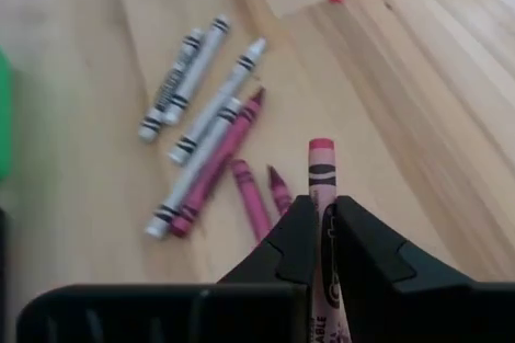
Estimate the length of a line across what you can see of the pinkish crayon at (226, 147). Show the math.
Physical span: about 9.0 cm
Endpoints: (175, 233), (263, 88)
Apparent span = sqrt((263 - 175)^2 + (233 - 88)^2) = 170 px
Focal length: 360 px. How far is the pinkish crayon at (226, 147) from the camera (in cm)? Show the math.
Depth = focal length * physical span / apparent span = 360 * 9.0 / 170 = 19.1 cm
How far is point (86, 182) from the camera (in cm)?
18.7
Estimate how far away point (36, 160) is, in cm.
19.6
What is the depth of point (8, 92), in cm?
21.5
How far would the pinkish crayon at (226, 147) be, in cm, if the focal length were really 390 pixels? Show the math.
Depth = focal length * physical span / apparent span = 390 * 9.0 / 170 = 20.6 cm
